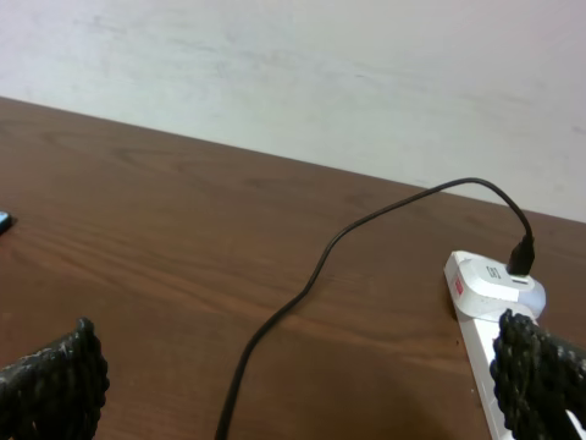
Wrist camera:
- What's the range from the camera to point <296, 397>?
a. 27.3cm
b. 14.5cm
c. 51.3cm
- a
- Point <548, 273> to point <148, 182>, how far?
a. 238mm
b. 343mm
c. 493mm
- c
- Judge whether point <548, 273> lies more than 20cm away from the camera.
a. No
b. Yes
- b
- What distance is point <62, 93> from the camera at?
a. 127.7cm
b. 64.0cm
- b
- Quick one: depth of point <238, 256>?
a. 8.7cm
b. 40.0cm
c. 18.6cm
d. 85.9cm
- b
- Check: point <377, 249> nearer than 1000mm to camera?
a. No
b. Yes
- b
